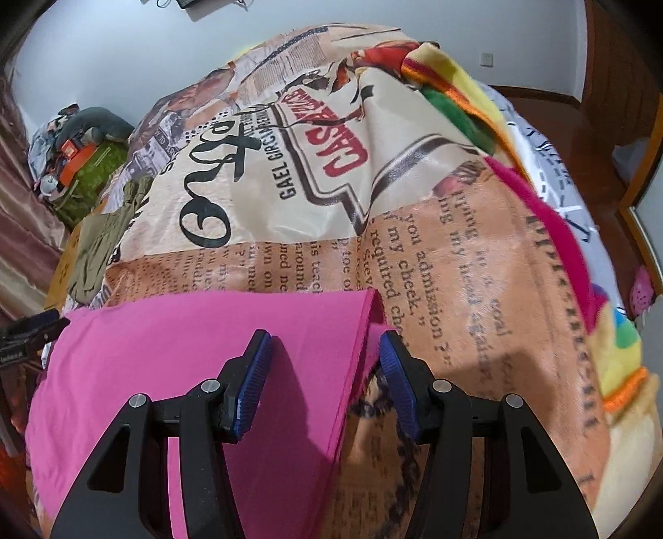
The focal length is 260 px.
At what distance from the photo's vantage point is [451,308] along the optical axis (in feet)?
0.395

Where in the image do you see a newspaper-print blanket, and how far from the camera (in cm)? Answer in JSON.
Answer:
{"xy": [448, 290], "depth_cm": 12.4}

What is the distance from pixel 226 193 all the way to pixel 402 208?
0.136 metres

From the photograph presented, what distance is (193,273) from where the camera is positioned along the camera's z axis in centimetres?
17.7

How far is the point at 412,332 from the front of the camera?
5.18 inches

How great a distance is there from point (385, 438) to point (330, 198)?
0.519ft

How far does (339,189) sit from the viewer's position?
181 mm

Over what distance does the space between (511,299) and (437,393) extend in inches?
2.64

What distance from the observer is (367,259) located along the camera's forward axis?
153 mm

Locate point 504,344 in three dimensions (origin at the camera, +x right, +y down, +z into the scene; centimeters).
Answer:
(8.6, 3.3, 9.6)

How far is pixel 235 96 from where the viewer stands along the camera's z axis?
0.394 meters

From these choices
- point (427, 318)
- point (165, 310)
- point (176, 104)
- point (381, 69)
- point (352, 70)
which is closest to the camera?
point (427, 318)

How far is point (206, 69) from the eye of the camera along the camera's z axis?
35.78 inches

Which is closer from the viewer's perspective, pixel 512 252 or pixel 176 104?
pixel 512 252

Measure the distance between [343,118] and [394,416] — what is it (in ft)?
0.788

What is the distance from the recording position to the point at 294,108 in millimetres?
255

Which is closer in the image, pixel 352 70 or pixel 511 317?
pixel 511 317

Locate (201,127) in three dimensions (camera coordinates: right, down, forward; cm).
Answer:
(-25.1, -30.3, 42.0)
